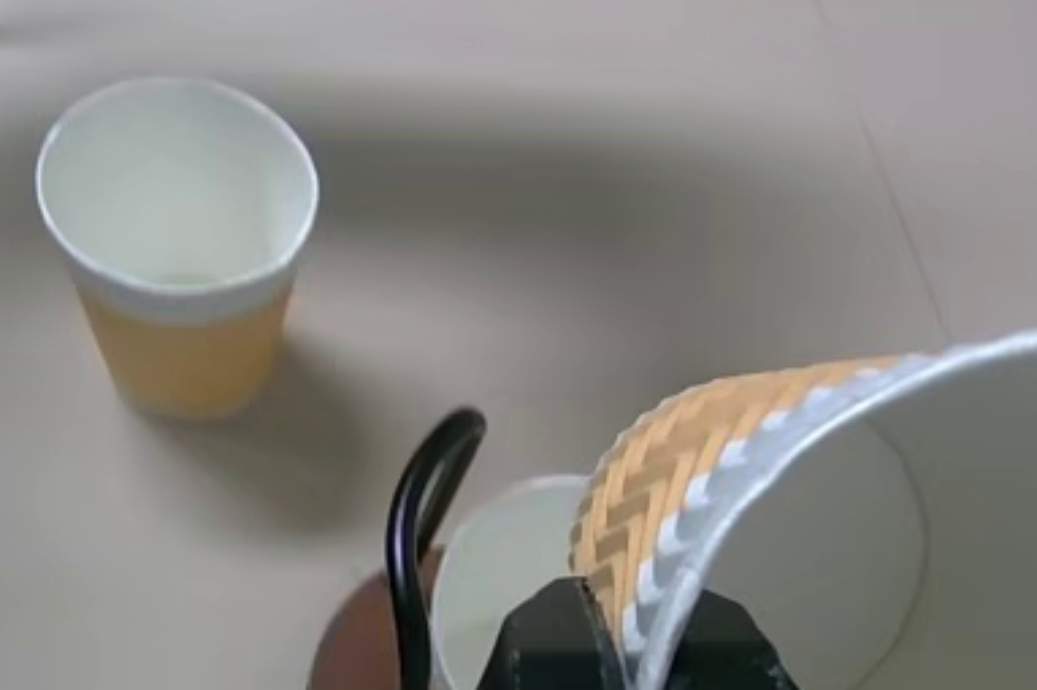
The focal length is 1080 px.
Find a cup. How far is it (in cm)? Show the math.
Location: (174, 182)
Edges: (132, 82), (262, 386)
Span in the image = √((262 - 132)² + (386 - 82)²) = 331 px
Real span ≈ 10.0 cm
Depth = focal length · real span / span in the image = 1080 · 10.0 / 331 = 32.6 cm
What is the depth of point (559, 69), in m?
0.474
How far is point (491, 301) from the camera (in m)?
0.412
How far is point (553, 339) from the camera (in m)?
0.411
